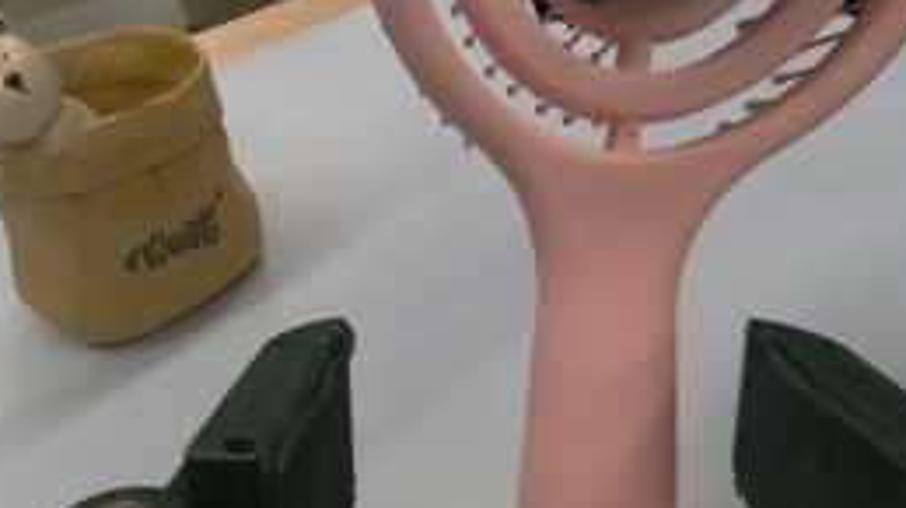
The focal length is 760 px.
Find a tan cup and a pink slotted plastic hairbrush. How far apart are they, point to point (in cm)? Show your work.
Tan cup: at (127, 211), depth ≈ 23.0 cm
Pink slotted plastic hairbrush: at (620, 194), depth ≈ 10.1 cm
Gap in the image plane ≈ 12.5 cm
Depth gap = 23.0 - 10.1 = 12.9 cm
Distance = √(gap in the image plane² + depth gap²) = √(12.5² + 12.9²) = 18.0 cm
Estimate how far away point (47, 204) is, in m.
0.221
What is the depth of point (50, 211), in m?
0.223
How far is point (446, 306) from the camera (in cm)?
26.6
